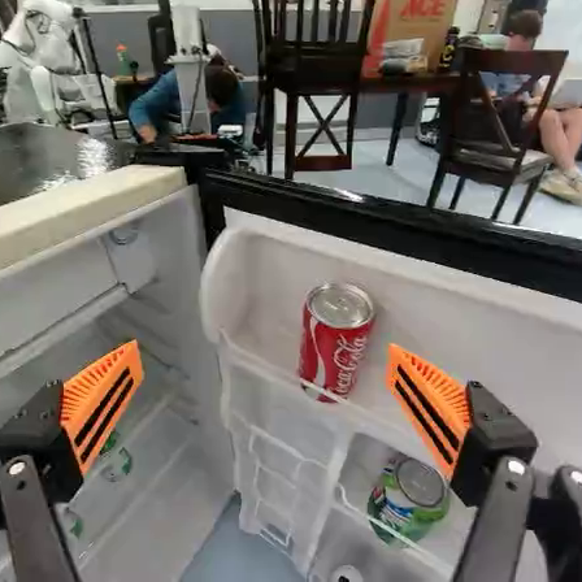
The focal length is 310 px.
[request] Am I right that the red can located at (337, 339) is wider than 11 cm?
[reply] No
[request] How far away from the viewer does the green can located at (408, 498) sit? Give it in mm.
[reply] 303 mm from the camera.
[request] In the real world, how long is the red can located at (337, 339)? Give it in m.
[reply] I'd guess 0.103 m.
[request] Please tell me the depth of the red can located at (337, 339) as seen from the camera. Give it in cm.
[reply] 23.7 cm.
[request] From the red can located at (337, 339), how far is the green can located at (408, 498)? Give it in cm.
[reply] They're about 20.0 cm apart.
